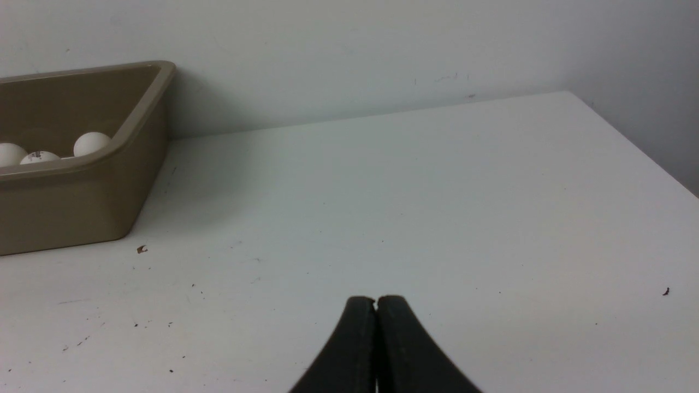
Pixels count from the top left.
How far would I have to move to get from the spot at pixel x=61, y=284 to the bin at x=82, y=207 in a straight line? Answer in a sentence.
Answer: The segment joining the spot at pixel x=61, y=284 and the bin at x=82, y=207 has a length of 2.4 in.
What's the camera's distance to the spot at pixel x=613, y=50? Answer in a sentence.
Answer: The camera sees the spot at pixel x=613, y=50 at a depth of 22.6 in.
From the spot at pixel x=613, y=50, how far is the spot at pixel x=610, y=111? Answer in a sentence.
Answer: distance from the spot at pixel x=613, y=50 to the spot at pixel x=610, y=111 is roughly 3.1 in
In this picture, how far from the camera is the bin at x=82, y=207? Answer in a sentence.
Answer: The bin at x=82, y=207 lies at roughly 15.2 in from the camera.
